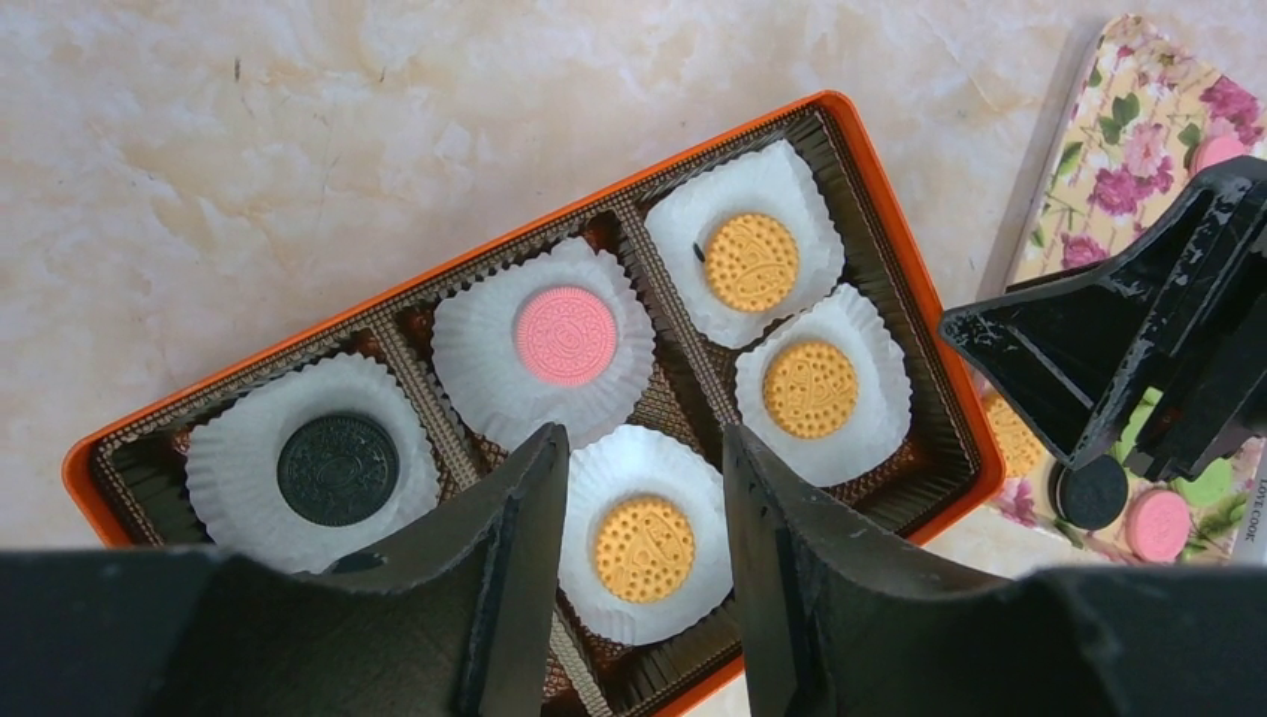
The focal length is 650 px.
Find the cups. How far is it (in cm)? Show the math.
Pixel: (471, 359)
Endpoints: (453, 404), (642, 303)
Size in pixels = √((642 - 453)² + (404 - 303)²) = 214 px
Physical size ≈ 9.3 cm
Depth = focal length · physical size / size in pixels = 650 · 9.3 / 214 = 28.2 cm
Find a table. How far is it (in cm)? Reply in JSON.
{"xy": [299, 135], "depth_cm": 27.0}
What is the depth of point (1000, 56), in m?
0.362
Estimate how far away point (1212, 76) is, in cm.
39.2
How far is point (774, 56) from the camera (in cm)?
32.6
